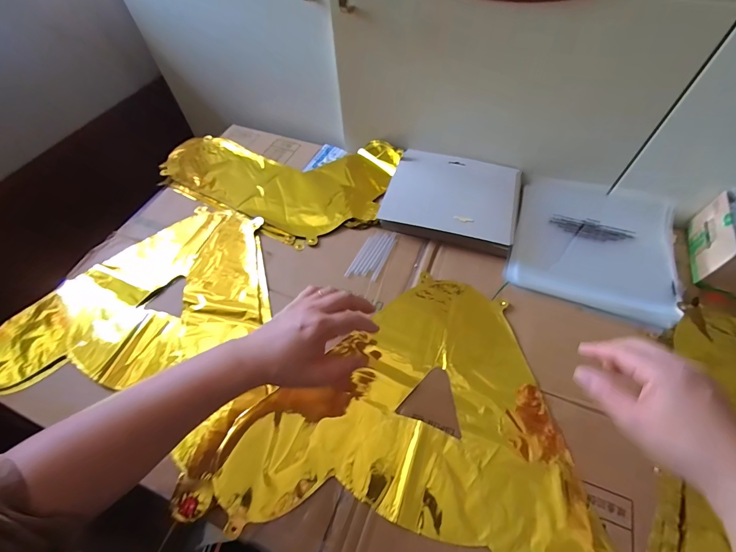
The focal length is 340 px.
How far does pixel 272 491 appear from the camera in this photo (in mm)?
343

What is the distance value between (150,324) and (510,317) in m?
0.472

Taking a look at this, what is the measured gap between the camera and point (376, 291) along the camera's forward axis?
0.470 meters

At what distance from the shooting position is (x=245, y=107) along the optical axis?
104.5 centimetres

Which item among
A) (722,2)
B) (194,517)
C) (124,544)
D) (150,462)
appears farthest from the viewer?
(124,544)

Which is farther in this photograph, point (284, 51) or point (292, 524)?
point (284, 51)

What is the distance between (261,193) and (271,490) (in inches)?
17.53

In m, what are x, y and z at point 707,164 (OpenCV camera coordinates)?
(0.492, -0.161, 0.485)

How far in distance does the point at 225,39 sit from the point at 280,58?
7.31 inches

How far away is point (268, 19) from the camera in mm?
982

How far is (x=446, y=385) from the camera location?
0.392m

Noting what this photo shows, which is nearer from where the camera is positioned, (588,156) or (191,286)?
(191,286)

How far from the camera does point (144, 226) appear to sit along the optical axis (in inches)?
22.42

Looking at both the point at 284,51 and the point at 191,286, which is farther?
the point at 284,51

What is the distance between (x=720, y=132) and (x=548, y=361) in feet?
1.365

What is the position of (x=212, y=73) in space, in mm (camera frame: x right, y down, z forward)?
(-429, -560, 930)

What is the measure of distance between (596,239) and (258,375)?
503 millimetres

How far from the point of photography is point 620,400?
0.278m

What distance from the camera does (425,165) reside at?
0.571 metres

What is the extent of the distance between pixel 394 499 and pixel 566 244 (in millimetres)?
412

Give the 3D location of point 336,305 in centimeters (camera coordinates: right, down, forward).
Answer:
(-3.2, 3.1, 34.6)

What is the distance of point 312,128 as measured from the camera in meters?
1.254

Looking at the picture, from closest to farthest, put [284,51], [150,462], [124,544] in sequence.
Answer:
[150,462], [124,544], [284,51]
